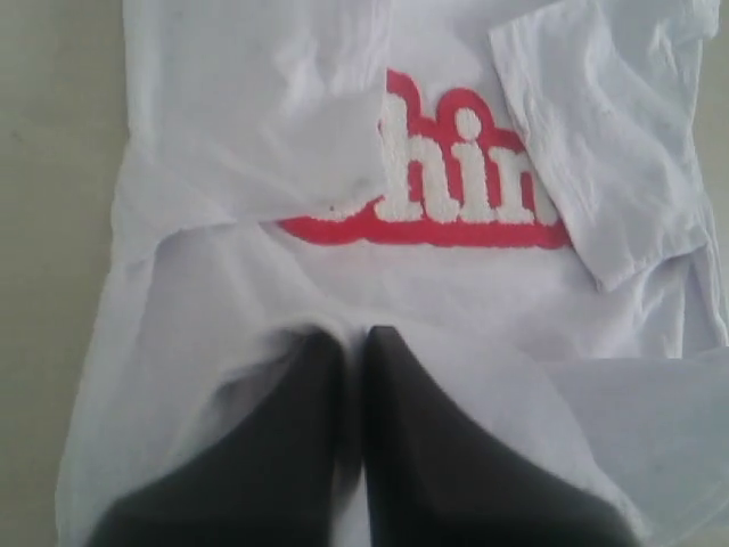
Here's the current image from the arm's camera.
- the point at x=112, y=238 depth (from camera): 21 cm
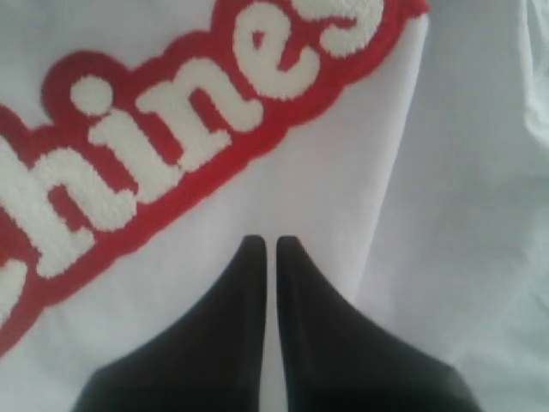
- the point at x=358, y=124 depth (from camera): 20 cm
